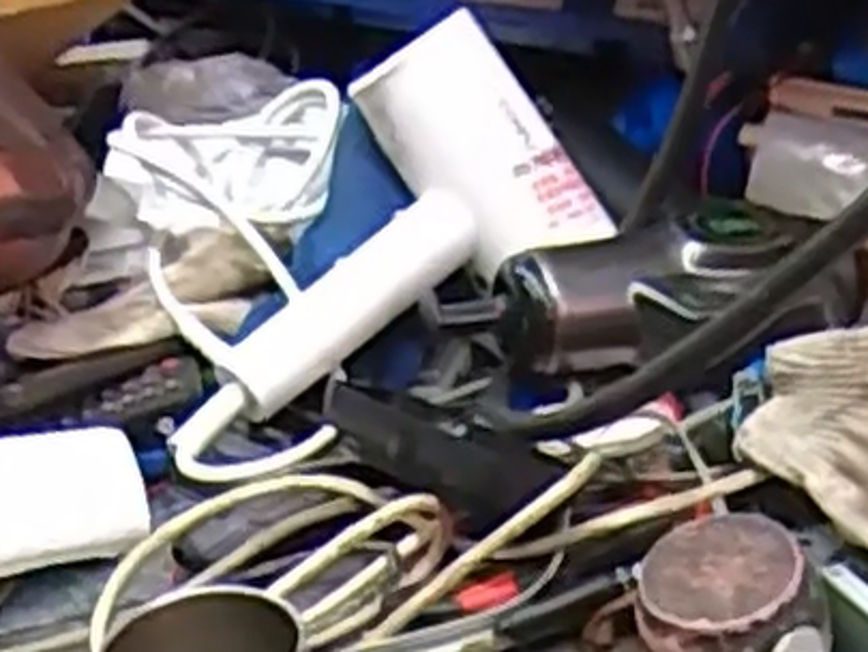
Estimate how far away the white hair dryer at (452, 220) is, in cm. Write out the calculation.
Edge pixels: (174, 464), (574, 162)
Actual span ≈ 23.7 cm
Apparent span = √((574 - 174)² + (464 - 162)²) = 501 px
Focal length ≈ 1490 px
Distance from the camera = focal length × actual span / apparent span = 1490 × 23.7 / 501 = 70.5 cm
